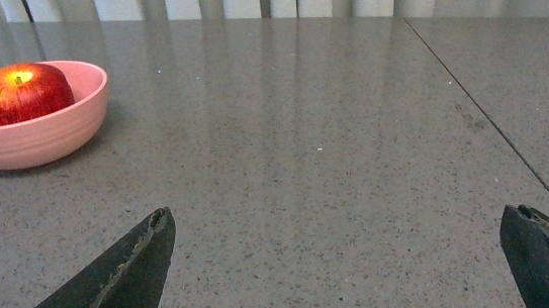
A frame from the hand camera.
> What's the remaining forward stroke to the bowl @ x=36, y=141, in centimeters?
That'd be 16.8 centimeters.
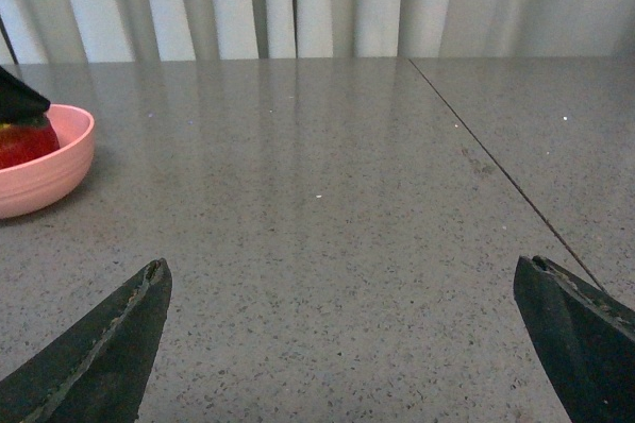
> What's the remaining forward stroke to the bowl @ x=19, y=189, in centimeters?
That'd be 16.7 centimeters.
